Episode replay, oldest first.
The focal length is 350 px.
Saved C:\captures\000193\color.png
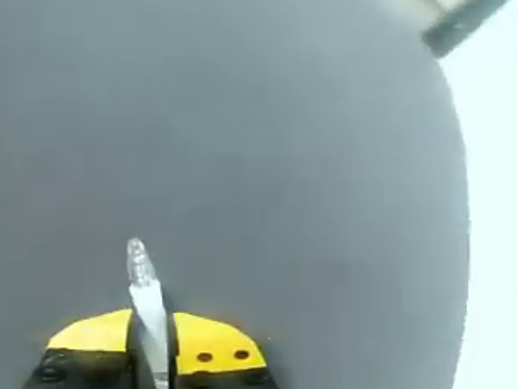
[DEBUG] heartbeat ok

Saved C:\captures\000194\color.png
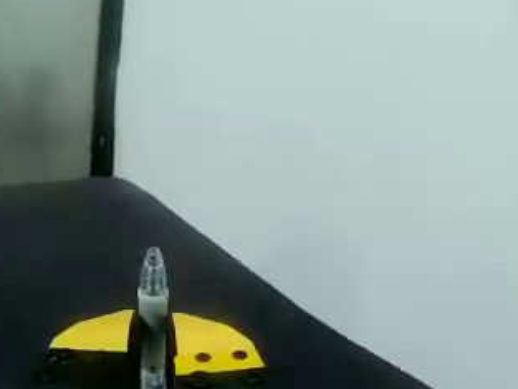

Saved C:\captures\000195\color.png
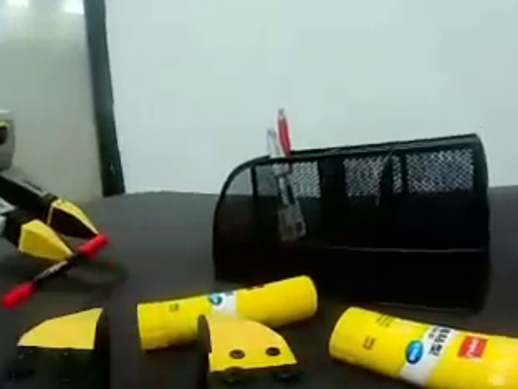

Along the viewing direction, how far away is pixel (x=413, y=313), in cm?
Pixel (x=413, y=313) sits about 21.1 centimetres away.
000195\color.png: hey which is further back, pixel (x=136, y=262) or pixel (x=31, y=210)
Pixel (x=136, y=262) is further away.
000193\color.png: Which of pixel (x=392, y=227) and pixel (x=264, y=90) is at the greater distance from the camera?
That's pixel (x=392, y=227).
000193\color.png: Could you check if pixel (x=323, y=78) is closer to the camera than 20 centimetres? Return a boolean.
false
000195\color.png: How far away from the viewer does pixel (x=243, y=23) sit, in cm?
Roughly 67.0 centimetres from the viewpoint.
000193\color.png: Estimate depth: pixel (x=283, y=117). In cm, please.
Somewhere near 27.2 centimetres.
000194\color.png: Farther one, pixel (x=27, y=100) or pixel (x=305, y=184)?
Farther: pixel (x=27, y=100)
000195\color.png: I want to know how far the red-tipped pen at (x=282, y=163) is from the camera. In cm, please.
About 33.4 centimetres.
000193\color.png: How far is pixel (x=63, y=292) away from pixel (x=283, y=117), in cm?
Estimated: 20.1 centimetres.
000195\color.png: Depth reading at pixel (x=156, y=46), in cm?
81.4 centimetres from the camera.
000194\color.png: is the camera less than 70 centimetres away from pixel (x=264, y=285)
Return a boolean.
true
